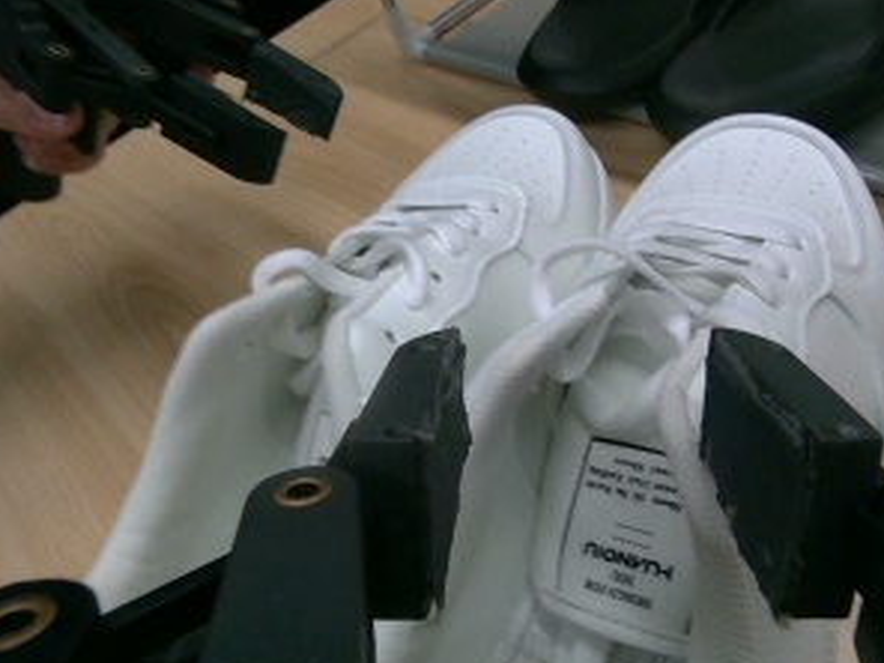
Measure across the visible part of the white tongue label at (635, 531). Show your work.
True size ≈ 4.2 cm
Opposite edges: (617, 624), (652, 451)
Size in the image = √((652 - 617)² + (624 - 451)²) = 177 px
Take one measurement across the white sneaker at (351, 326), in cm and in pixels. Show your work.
True size ≈ 18.5 cm
Opposite edges: (132, 488), (590, 152)
Size in the image = √((590 - 132)² + (488 - 152)²) = 568 px
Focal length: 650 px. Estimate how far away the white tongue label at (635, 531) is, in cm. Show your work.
Depth = focal length · true size / size in the image = 650 · 4.2 / 177 = 15.4 cm
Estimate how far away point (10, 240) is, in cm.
41.8
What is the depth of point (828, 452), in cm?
7.1
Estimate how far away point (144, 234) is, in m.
0.386
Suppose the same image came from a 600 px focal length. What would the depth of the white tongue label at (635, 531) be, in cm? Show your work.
Depth = focal length · true size / size in the image = 600 · 4.2 / 177 = 14.2 cm
